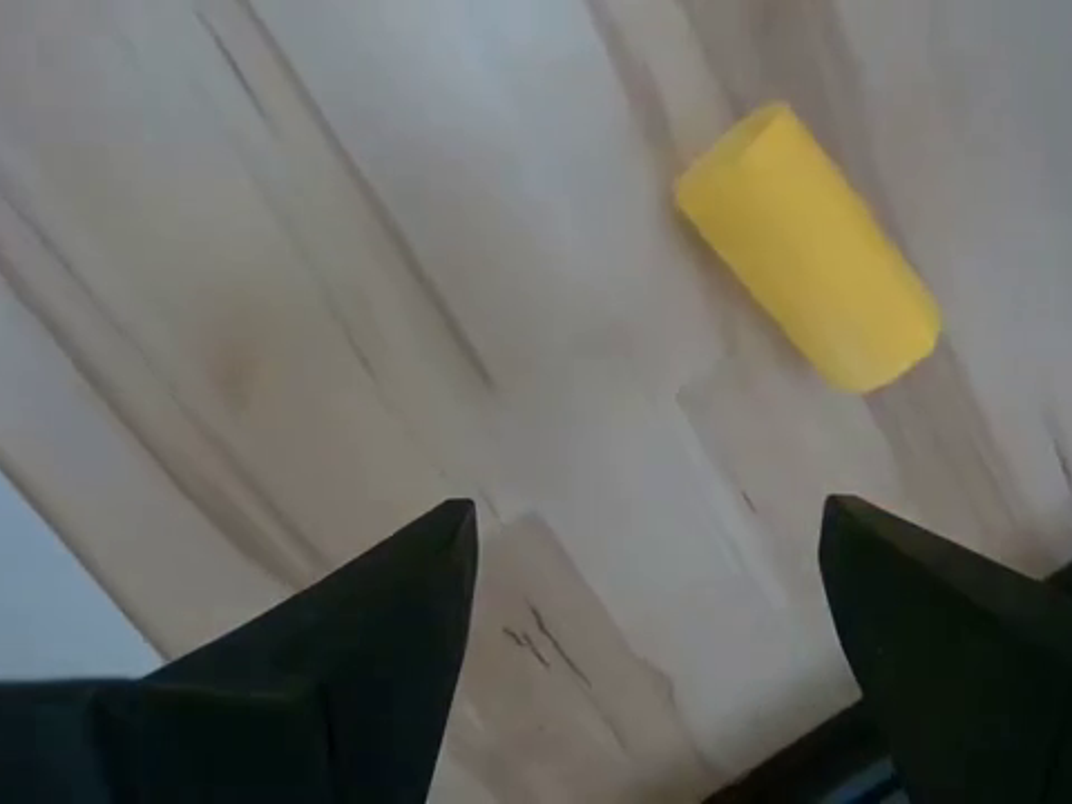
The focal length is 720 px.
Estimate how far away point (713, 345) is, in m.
0.180
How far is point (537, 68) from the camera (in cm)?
15.8
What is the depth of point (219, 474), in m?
0.165
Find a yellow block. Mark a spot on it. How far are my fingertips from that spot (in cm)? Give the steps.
Where the fingertips would meet: pixel (652, 530), depth: about 10.9 cm
Yellow block: pixel (807, 246), depth: about 15.4 cm
Forward = object depth - fingertip depth = 15.4 - 10.9 = 4.5 cm
Right of the fingertips: about 3.8 cm
Down from the fingertips: about -5.3 cm
Total distance = sqrt(forward^2 + right^2 + down^2) = sqrt(4.5^2 + 3.8^2 + (-5.3)^2) = 7.9 cm
